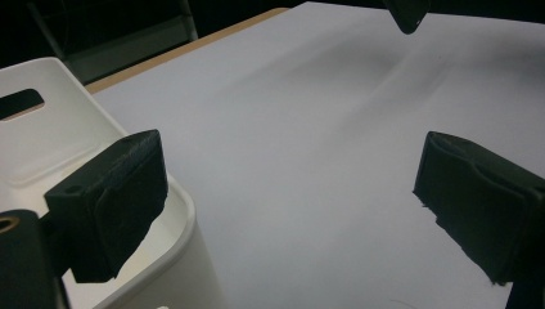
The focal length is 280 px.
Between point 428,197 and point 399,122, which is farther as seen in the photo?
point 399,122

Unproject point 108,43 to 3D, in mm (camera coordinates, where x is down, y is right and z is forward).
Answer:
(-631, -927, 1567)

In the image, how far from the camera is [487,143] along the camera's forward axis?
25.4 cm

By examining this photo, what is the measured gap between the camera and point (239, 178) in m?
0.251

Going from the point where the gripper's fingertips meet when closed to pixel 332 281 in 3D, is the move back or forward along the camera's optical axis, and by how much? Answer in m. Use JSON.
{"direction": "forward", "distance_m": 0.063}

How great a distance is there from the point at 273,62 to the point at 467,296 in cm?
37.4

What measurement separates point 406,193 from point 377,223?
4.0cm

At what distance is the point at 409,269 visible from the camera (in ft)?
0.573

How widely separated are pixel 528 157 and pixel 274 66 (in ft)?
1.041

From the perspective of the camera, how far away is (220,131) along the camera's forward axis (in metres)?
0.308

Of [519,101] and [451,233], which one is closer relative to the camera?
[451,233]

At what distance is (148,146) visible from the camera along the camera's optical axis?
3.26 inches

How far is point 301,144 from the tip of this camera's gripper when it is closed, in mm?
168

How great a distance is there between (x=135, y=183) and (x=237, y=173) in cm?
18.1

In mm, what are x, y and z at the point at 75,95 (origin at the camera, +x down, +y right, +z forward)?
(-55, -185, 260)

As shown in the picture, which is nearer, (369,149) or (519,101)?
(369,149)

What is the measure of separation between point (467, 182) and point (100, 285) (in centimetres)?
21.1

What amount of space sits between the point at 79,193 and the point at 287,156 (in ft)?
0.708

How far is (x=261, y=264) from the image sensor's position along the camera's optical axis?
7.37 inches

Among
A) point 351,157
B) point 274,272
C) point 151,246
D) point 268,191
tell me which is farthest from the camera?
point 351,157

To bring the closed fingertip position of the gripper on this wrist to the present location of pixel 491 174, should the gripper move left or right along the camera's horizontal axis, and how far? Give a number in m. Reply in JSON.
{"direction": "right", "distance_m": 0.042}

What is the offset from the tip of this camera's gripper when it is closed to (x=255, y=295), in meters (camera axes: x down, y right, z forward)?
(0.085, -0.021, 0.061)

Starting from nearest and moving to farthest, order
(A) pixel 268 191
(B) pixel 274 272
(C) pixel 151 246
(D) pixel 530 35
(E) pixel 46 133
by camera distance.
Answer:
1. (B) pixel 274 272
2. (C) pixel 151 246
3. (A) pixel 268 191
4. (E) pixel 46 133
5. (D) pixel 530 35

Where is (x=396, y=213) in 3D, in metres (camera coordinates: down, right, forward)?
(0.044, 0.093, 0.208)

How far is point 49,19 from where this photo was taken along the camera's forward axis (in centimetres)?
134.2

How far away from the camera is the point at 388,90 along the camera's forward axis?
0.340 m

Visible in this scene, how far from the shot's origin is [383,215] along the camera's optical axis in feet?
0.679
